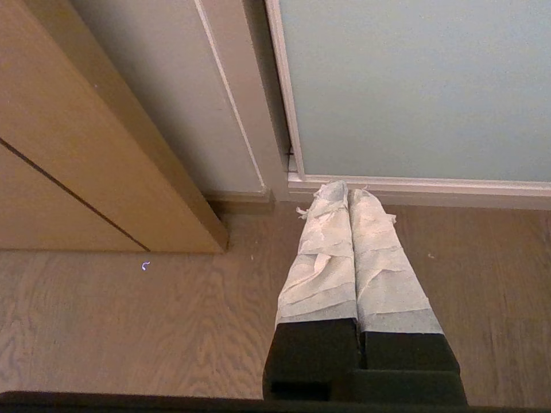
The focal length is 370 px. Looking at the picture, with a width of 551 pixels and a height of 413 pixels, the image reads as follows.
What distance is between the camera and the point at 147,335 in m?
0.70

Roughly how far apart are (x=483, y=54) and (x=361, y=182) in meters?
0.32

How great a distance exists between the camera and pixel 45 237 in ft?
2.39

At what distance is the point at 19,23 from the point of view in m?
0.30

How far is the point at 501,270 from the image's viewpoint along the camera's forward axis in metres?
0.66

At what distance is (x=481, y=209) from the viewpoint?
719 millimetres

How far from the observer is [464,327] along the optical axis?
62.8 centimetres

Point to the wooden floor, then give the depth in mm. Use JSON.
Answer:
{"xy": [113, 320], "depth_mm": 716}

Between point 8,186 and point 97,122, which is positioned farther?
point 8,186

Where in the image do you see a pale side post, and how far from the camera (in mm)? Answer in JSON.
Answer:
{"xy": [183, 102], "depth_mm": 518}

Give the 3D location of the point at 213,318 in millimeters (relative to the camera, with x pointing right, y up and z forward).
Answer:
(-111, -205, 693)

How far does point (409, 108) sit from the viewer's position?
52.0 centimetres

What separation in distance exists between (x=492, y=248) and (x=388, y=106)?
37.5 centimetres

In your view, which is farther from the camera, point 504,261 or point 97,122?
point 504,261

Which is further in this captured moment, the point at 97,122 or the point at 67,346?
the point at 67,346

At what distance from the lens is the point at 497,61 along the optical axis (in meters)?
0.43

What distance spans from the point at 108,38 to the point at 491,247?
70.2 centimetres

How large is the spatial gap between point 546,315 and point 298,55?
2.004 ft

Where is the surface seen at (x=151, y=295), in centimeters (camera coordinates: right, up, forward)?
(-23.3, -16.9, 72.6)
